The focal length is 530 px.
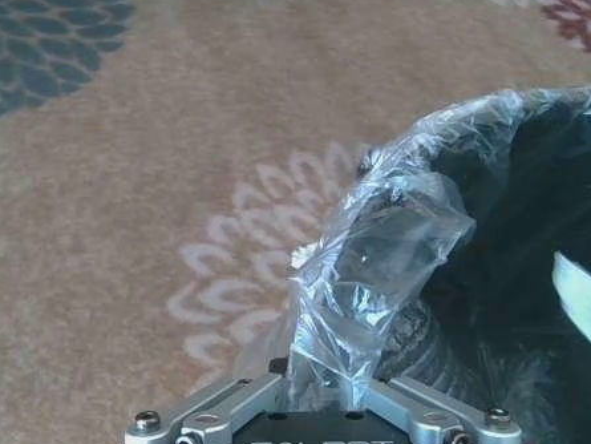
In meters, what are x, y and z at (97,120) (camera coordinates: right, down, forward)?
(-0.229, -0.117, 0.602)

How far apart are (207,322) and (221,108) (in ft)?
0.896

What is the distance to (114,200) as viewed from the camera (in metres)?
0.557

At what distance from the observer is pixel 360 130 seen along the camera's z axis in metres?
0.670

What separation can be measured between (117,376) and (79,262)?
0.407 ft

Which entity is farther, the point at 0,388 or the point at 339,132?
the point at 339,132

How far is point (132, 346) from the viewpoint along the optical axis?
486 mm

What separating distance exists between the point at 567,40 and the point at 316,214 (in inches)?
21.45

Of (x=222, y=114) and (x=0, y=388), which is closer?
(x=0, y=388)

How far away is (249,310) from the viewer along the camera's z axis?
1.726 feet

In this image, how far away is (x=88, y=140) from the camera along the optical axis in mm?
587

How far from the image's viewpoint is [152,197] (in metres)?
0.567

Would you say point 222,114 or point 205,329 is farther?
point 222,114

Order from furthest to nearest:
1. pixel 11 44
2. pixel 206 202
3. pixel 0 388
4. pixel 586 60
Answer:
pixel 586 60 > pixel 11 44 > pixel 206 202 > pixel 0 388

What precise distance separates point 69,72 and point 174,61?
12.7 centimetres

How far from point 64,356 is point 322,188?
0.328 m

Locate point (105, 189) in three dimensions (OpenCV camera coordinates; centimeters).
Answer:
(-20.5, -3.5, 56.1)

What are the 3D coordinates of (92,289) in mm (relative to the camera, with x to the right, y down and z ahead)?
(-200, 66, 505)

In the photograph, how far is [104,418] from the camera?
450 millimetres

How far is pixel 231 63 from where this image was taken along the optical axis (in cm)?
68.3

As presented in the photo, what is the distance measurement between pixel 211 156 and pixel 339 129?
16.6cm

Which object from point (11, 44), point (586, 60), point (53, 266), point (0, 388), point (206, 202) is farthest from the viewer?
point (586, 60)

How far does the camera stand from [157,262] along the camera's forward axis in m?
0.532
